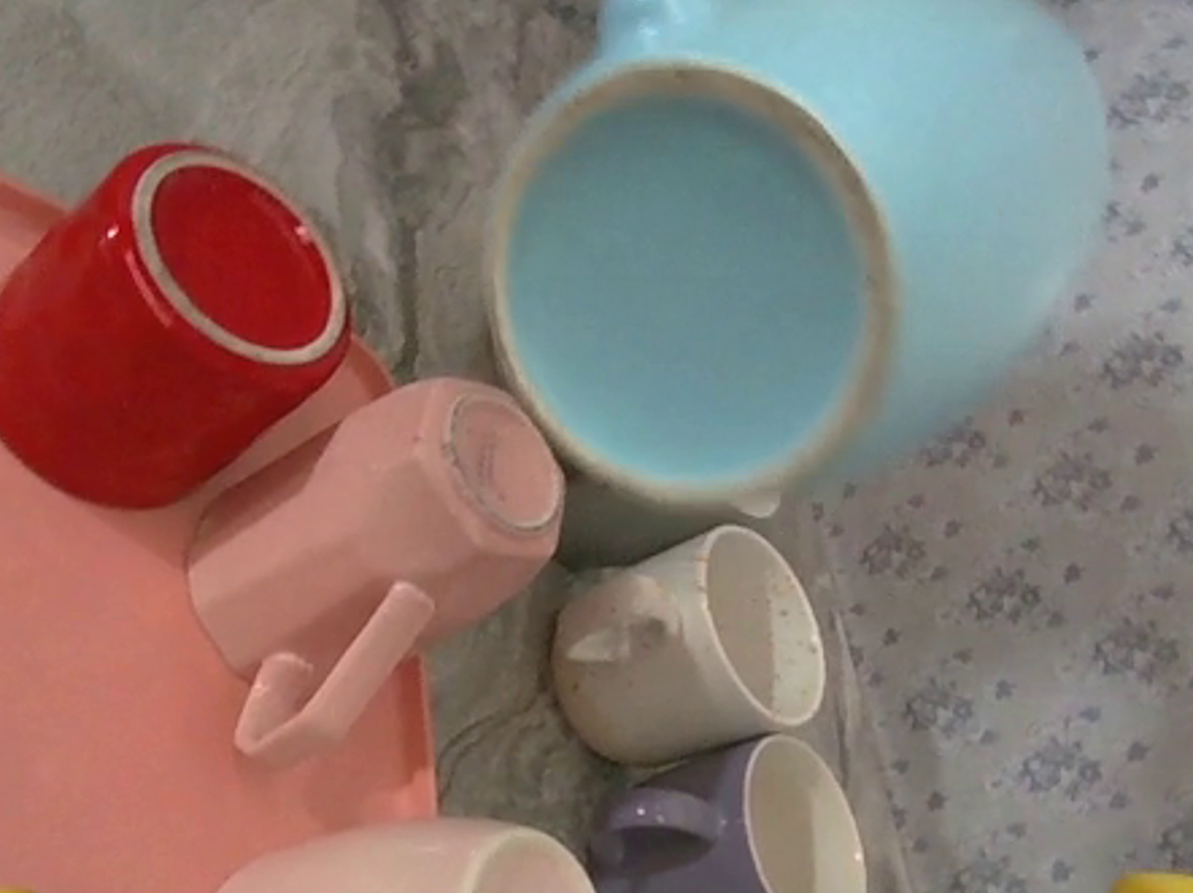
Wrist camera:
**Question:** If the light blue mug at pixel (808, 203) is going to bump into the red mug at pixel (171, 319) by moving sideways, it has to move which way in the picture, left or right?
[a] right
[b] left
**Answer:** [b] left

**Question:** Would `dist(the red mug at pixel (171, 319)) < dist(the light blue mug at pixel (808, 203))` evaluate to true, with dist measured from the camera?
[a] yes
[b] no
**Answer:** [b] no

**Question:** First claim: the light blue mug at pixel (808, 203) is closer to the camera than the red mug at pixel (171, 319). Second claim: the red mug at pixel (171, 319) is closer to the camera than the light blue mug at pixel (808, 203). Which should be accepted, the second claim or the first claim?
[a] the first claim
[b] the second claim
**Answer:** [a] the first claim

**Question:** In this photo, which edge of the red mug at pixel (171, 319) faces toward the light blue mug at pixel (808, 203): left or right?
[a] right
[b] left
**Answer:** [a] right

